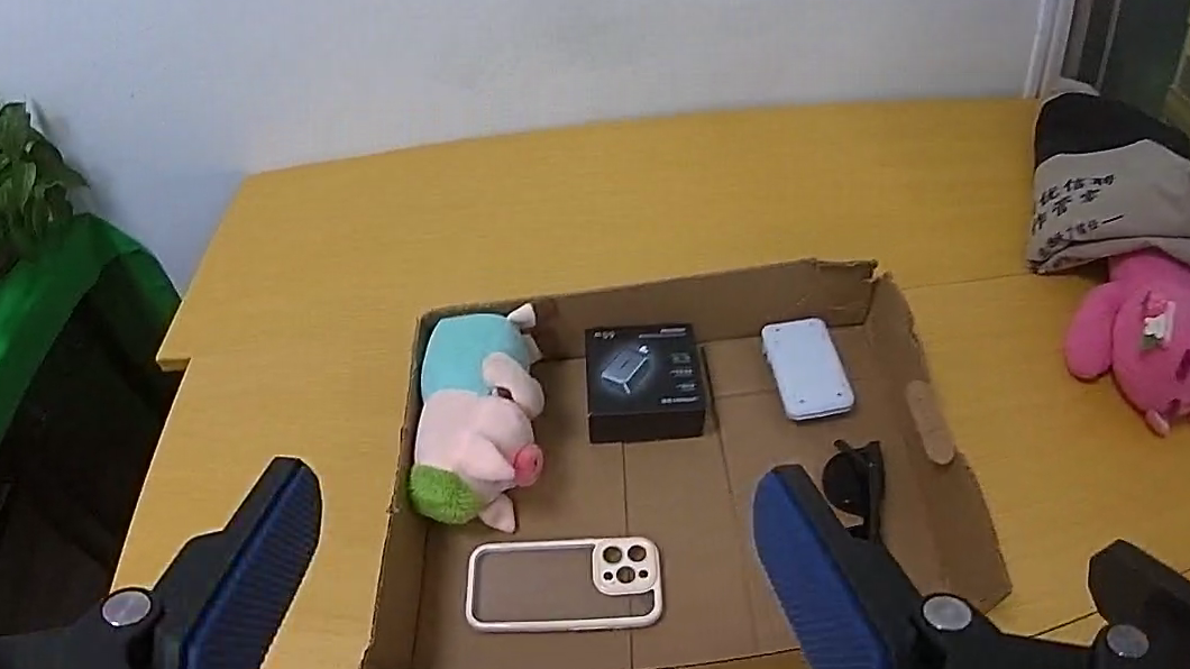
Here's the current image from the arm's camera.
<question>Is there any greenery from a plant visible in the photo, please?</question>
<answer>Yes, there are green leaves at the left edge.</answer>
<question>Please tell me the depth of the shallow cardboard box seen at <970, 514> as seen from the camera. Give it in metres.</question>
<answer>About 0.430 m.</answer>
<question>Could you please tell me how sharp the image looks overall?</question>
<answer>Slightly soft and grainy</answer>
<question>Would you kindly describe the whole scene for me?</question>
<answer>A shallow cardboard box sits on a yellow wooden table, holding a plush pig, a small black box, a phone case, sunglasses and a pale rectangular device. A pink plush toy and a fabric item with writing lie on the right, and dark gripper fingers with blue pads reach in from the bottom.</answer>
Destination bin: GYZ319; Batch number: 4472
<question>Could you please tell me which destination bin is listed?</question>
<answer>GYZ319</answer>
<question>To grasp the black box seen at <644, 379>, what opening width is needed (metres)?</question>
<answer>About 0.104 m.</answer>
